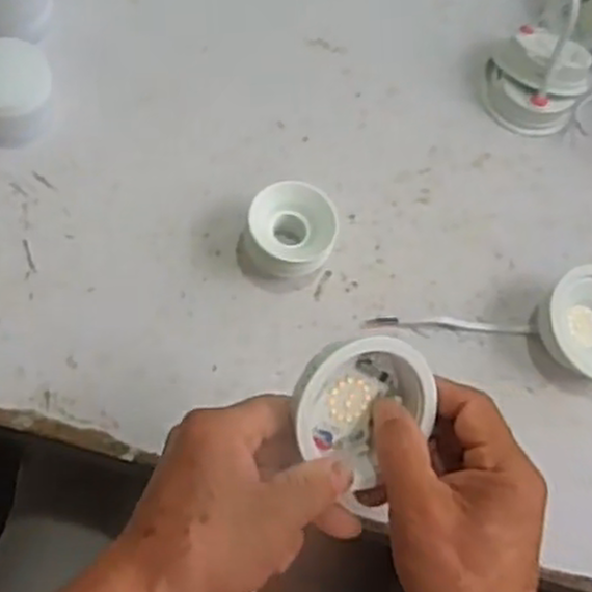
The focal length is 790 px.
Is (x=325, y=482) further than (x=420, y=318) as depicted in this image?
No

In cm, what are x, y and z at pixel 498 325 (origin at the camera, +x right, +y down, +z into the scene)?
(13.2, 1.8, 54.8)

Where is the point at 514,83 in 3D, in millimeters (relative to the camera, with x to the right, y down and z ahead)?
(163, -160, 601)

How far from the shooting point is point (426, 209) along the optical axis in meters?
0.573

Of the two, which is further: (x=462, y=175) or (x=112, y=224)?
(x=462, y=175)

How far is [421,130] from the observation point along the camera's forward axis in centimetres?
59.7

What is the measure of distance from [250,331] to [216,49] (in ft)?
0.775

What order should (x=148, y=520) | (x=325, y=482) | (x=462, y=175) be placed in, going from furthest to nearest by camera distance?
1. (x=462, y=175)
2. (x=325, y=482)
3. (x=148, y=520)

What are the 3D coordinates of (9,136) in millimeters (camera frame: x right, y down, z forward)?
(-203, -113, 534)

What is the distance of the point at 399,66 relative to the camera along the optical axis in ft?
2.024

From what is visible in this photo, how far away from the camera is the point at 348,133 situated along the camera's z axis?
23.11 inches

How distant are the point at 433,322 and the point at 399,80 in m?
0.197

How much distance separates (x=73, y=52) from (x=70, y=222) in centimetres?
14.9

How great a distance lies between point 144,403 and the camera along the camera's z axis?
49.0 centimetres

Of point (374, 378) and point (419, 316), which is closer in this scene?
point (374, 378)

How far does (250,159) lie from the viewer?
1.848 feet

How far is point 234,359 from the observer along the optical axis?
1.668 ft

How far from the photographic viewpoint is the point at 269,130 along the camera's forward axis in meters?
0.576

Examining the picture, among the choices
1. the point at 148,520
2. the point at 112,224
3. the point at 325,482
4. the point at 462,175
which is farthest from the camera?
the point at 462,175

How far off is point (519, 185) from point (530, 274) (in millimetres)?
72

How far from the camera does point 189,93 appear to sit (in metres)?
0.583

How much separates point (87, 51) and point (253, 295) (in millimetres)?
238

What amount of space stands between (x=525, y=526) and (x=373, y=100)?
34.3 centimetres
